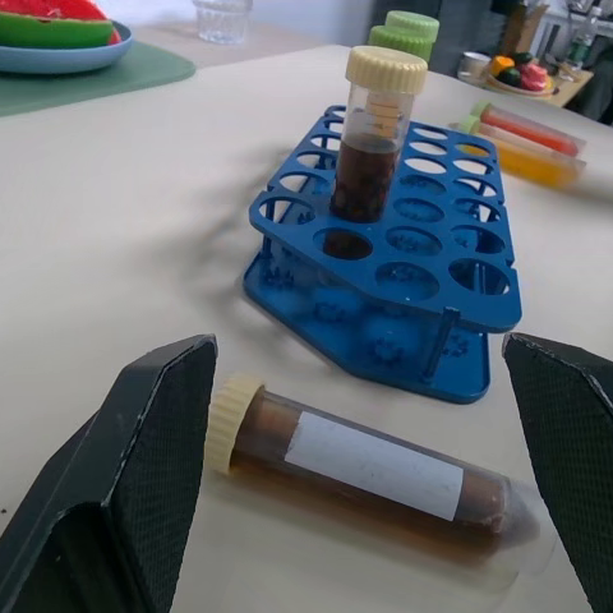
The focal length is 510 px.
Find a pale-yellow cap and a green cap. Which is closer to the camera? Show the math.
Pale-yellow cap: pixel (379, 69), depth ≈ 20.3 cm
Green cap: pixel (387, 37), depth ≈ 25.8 cm
Comparison: 20.3 < 25.8
Closer: pale-yellow cap
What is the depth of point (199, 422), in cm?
9.3
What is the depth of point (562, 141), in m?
0.497
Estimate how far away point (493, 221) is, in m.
0.290
